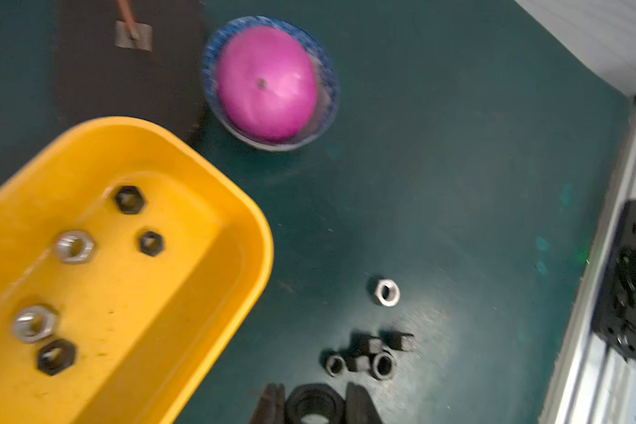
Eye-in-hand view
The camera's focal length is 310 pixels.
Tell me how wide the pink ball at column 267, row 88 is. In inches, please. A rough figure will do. 3 in
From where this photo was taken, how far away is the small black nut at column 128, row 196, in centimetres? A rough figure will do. 26 cm
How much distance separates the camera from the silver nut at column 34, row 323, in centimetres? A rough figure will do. 22 cm
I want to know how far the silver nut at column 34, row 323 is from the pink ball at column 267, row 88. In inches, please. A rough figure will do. 9 in
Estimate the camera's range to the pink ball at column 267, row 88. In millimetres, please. 230 mm
